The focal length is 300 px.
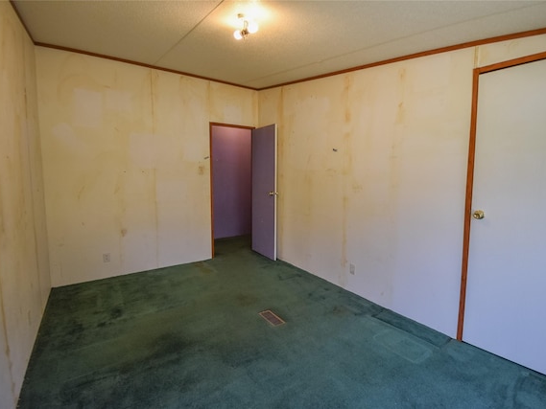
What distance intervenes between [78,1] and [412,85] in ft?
9.01

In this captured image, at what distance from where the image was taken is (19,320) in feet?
6.64

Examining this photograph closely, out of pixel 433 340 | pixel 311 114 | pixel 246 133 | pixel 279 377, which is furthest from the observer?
pixel 246 133

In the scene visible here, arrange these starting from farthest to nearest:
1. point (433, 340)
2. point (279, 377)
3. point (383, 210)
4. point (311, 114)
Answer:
1. point (311, 114)
2. point (383, 210)
3. point (433, 340)
4. point (279, 377)

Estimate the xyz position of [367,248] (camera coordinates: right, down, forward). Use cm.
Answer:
(103, 48, 317)

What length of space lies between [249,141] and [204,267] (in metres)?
2.98

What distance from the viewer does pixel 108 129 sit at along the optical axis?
11.9 ft

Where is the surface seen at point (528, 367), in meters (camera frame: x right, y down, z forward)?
(1.87, 1.19, 2.08)

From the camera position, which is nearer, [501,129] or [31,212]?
[501,129]

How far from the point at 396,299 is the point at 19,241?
3.19 m

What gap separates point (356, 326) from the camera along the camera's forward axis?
2661 millimetres

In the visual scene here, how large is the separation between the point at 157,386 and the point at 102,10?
107 inches

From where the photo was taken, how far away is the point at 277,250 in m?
4.54

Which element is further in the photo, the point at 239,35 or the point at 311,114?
the point at 311,114

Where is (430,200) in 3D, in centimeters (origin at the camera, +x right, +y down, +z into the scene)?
(142, -3, 260)

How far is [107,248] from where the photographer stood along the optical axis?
374 cm

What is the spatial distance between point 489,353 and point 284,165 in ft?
10.2

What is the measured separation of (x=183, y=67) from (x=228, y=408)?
3.60 m

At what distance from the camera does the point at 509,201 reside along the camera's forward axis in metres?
2.13

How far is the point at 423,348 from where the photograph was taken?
2.33m

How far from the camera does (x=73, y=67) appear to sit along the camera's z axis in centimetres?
333

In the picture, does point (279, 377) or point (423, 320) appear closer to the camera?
point (279, 377)

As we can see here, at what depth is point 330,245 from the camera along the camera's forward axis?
3.64 m
